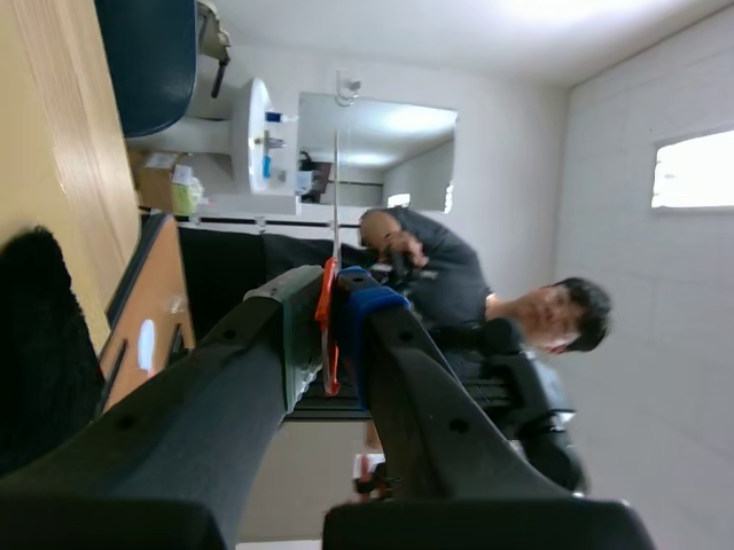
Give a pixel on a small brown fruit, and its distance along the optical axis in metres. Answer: I can't find the small brown fruit in this picture.
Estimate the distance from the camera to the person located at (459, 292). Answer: 1.15 metres
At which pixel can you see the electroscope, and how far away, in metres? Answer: The camera can't see the electroscope from here.
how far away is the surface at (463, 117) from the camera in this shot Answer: 2.66 metres
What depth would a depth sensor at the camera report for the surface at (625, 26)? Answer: 1.97 metres
